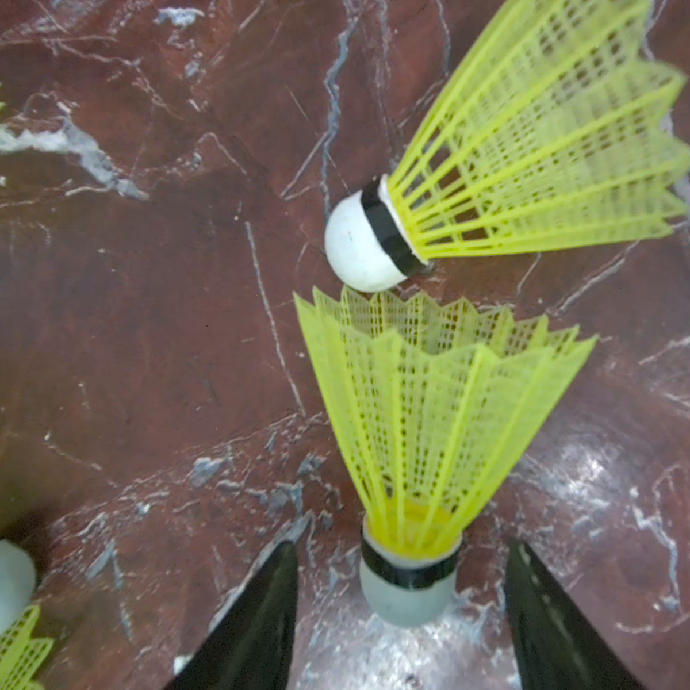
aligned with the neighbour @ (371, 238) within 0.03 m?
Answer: No
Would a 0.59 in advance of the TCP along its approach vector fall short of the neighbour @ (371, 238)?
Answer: Yes
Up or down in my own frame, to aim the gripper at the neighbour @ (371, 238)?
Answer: Up
